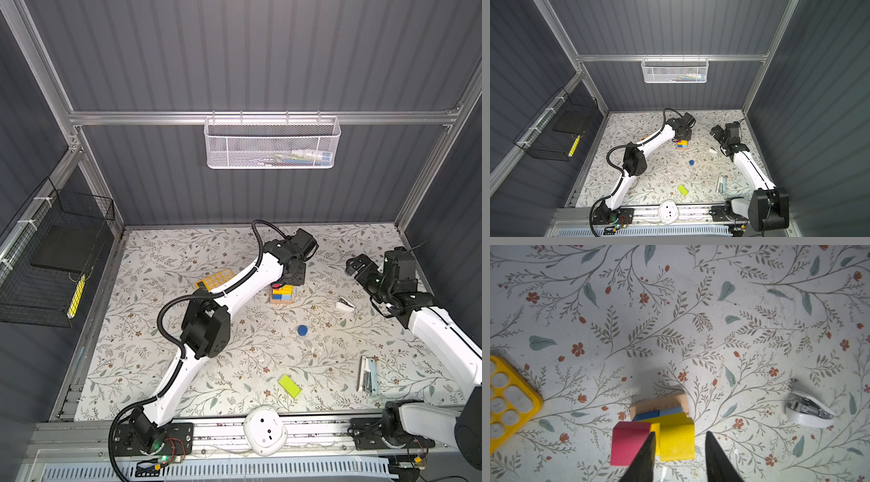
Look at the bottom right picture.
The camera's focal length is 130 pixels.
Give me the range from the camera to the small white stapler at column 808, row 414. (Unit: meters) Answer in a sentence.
I'd estimate 0.186 metres.
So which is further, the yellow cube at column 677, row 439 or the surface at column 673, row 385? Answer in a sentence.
The surface at column 673, row 385 is more distant.
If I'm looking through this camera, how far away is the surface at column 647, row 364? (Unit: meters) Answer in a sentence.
The depth is 0.185 metres.
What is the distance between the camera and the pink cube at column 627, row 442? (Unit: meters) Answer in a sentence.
It's 0.110 metres away.
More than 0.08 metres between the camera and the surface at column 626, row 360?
Yes.
